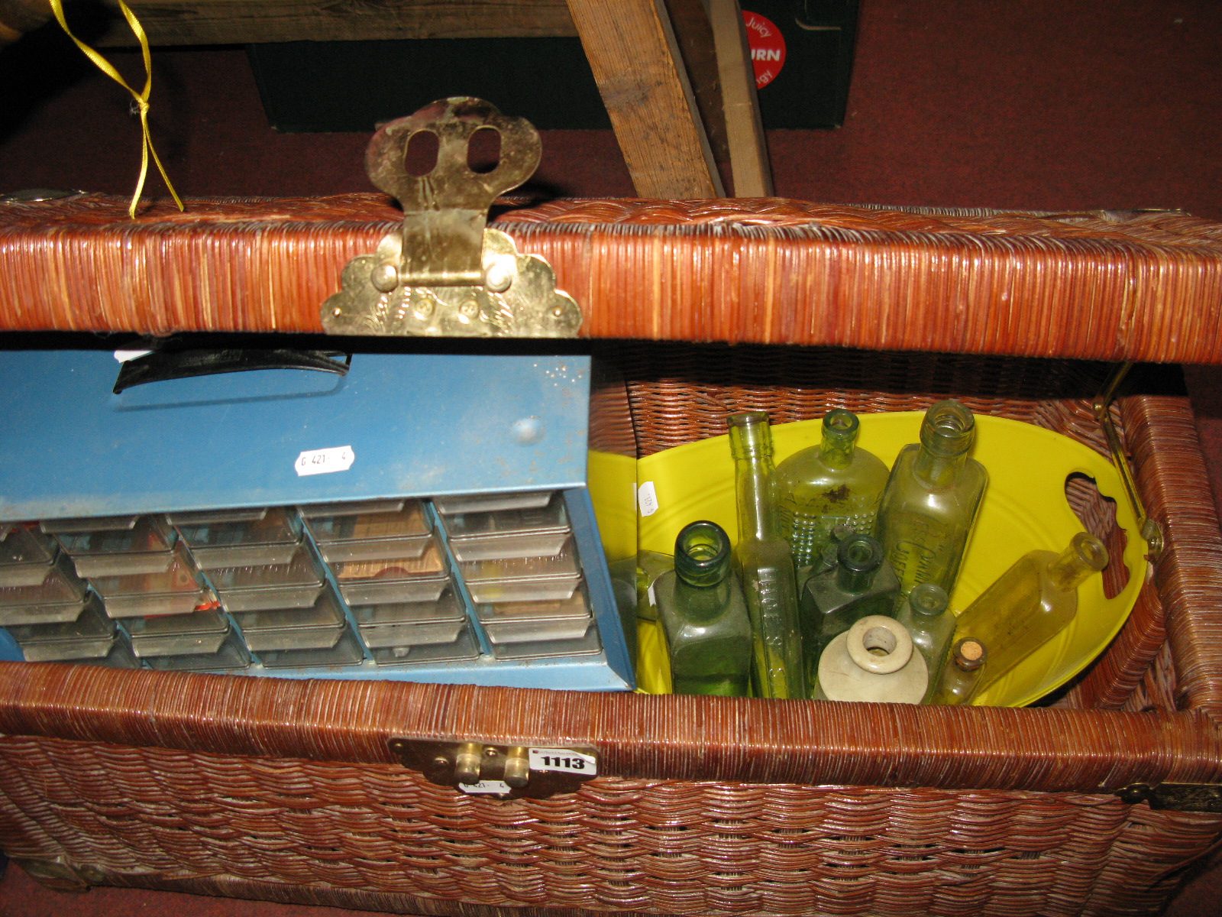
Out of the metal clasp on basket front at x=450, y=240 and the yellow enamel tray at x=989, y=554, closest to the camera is the metal clasp on basket front.
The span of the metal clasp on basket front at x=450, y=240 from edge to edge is 11.3 centimeters.
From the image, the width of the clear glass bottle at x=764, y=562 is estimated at 3.6 centimeters.
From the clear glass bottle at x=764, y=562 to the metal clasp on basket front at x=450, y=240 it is 29.3 centimeters.
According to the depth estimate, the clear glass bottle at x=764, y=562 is 64.5 centimeters from the camera.
